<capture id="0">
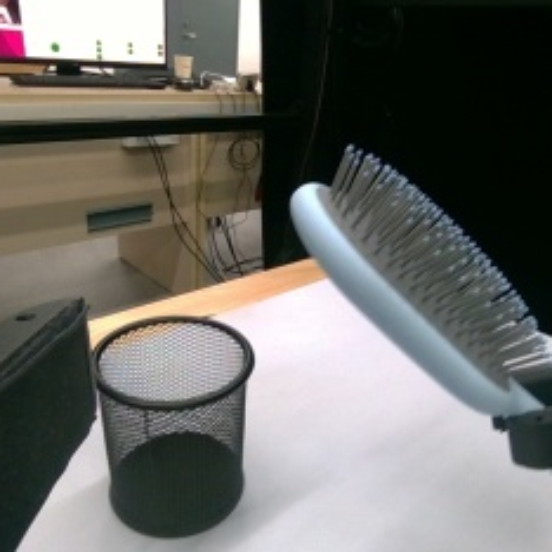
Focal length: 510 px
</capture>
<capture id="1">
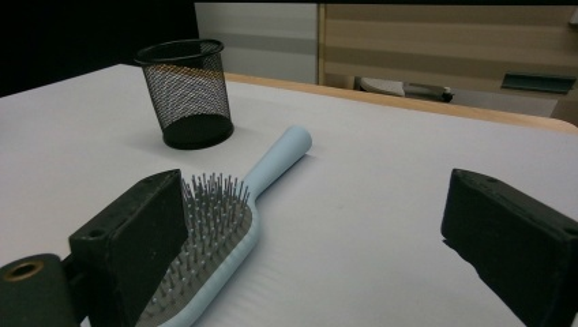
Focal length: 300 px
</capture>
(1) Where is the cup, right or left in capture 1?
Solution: left
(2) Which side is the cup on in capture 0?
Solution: left
